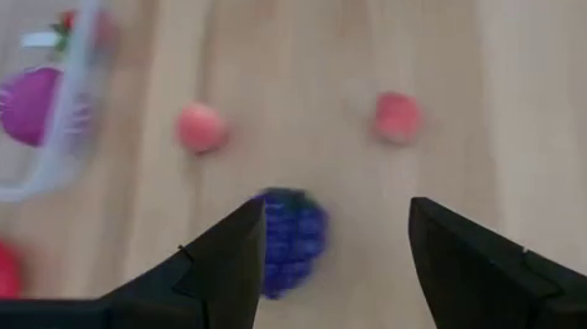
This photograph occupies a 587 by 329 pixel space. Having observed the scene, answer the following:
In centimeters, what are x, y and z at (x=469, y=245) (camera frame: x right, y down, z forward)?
(3.3, 1.5, 7.6)

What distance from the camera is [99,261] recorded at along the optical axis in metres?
0.28

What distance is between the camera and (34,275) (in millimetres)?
283

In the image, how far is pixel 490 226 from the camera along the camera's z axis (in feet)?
0.77

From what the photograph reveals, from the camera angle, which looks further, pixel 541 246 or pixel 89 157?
pixel 89 157

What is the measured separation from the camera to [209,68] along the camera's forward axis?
293 mm

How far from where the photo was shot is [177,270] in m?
0.07

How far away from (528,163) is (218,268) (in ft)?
0.75

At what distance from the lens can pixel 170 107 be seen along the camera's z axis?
29.2 cm

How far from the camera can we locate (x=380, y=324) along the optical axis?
0.24 meters

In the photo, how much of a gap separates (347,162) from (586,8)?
0.598ft

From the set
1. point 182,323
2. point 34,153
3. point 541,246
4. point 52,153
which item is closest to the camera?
point 182,323

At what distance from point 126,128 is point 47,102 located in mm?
54

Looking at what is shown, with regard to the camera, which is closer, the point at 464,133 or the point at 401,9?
the point at 464,133

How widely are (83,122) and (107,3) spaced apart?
10.3 cm

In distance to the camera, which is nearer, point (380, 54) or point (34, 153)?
point (380, 54)

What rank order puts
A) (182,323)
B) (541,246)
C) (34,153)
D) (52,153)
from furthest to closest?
1. (34,153)
2. (52,153)
3. (541,246)
4. (182,323)

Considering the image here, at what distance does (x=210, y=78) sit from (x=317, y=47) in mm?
80

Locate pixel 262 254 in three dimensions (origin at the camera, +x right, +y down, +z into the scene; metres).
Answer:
(-0.007, 0.021, 0.098)

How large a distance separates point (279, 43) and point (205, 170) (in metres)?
0.10

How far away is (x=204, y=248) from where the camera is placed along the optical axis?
76 millimetres

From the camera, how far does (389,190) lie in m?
0.25

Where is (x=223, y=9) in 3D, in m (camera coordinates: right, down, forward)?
(-0.053, -0.117, 0.303)
